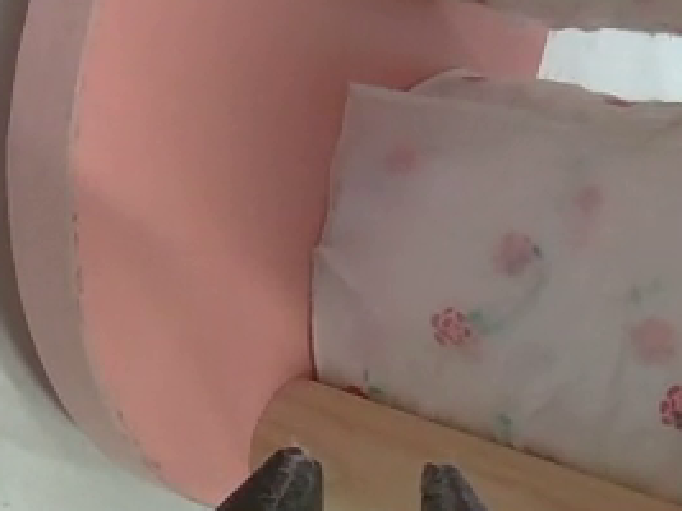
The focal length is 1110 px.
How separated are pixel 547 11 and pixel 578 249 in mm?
55

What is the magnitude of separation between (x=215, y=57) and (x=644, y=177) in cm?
8.9

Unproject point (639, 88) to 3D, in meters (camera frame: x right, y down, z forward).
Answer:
(0.135, -0.075, 0.500)

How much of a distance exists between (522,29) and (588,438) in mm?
143

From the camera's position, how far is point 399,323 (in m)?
0.246

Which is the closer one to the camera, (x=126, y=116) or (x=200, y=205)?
(x=126, y=116)

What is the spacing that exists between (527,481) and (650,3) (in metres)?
0.099

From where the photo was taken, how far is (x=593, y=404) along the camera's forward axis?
220mm

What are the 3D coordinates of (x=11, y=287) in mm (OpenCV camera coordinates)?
(-64, 7, 221)

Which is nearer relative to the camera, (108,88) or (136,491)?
(108,88)

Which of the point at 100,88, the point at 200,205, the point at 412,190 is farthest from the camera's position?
the point at 412,190

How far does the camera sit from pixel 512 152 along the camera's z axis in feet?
0.787

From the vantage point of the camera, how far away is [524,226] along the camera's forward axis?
0.769ft

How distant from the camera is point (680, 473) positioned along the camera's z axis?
0.684 feet

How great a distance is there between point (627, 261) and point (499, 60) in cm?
10.8

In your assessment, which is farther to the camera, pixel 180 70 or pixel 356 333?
pixel 356 333

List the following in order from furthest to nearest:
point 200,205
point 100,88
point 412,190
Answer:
point 412,190 → point 200,205 → point 100,88

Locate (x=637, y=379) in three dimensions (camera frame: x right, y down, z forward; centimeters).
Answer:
(5.9, 2.5, 21.6)

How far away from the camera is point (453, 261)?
24.0 centimetres

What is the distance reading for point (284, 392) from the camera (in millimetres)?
255

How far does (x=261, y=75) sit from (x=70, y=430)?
0.286ft

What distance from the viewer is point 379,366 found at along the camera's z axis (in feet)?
0.822

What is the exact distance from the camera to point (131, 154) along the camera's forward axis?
202 millimetres
